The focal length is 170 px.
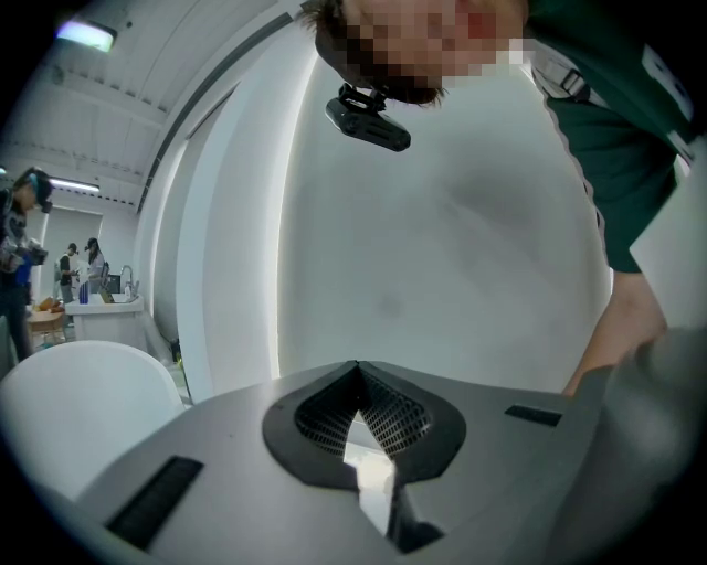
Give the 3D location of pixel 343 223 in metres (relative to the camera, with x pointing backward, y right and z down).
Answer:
(-0.331, -0.024, -0.123)

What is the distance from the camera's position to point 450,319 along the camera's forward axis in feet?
0.848

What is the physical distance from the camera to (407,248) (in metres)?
0.286

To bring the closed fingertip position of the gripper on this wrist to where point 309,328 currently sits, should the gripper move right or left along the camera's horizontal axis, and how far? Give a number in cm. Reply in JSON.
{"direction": "left", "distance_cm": 10.8}

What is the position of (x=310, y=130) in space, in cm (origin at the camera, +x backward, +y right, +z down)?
(-36.9, -12.5, -43.5)

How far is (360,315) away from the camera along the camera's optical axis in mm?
318

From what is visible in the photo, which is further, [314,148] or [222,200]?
[314,148]

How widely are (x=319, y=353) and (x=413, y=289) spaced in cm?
24.3

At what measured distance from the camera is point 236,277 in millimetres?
307

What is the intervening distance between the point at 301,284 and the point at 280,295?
7.0 cm

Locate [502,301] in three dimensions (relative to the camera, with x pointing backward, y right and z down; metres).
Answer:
(-0.225, 0.246, 0.032)

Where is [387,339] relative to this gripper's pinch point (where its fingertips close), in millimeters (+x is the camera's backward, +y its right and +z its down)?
(-189, 52, 52)

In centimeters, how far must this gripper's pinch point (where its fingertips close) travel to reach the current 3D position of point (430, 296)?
20.4

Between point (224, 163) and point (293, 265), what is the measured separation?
0.912 feet

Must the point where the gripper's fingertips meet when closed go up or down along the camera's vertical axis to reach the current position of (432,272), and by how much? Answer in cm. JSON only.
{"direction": "up", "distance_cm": 7.2}

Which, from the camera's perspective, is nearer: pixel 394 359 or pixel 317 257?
pixel 394 359

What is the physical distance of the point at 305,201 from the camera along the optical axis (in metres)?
0.366

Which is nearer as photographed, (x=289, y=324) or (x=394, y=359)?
(x=394, y=359)

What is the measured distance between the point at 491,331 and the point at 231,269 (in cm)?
50.0

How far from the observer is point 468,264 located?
9.74 inches

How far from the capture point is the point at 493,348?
0.228 meters

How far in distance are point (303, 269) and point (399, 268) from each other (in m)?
0.209

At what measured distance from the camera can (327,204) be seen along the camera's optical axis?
0.344m

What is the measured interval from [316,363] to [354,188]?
39.6 cm

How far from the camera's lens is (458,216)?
9.90 inches
